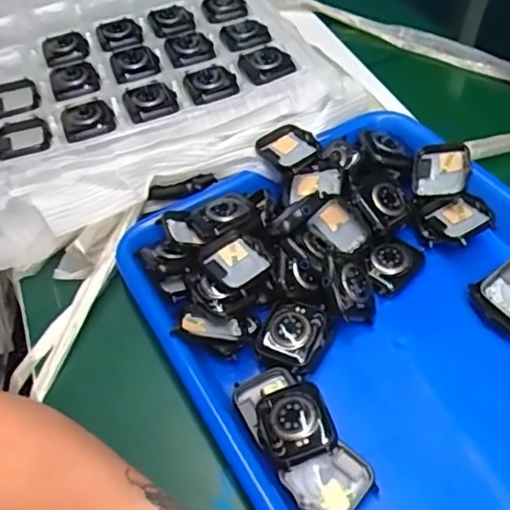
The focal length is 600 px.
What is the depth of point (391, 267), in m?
0.40
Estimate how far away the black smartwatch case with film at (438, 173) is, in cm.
42.7
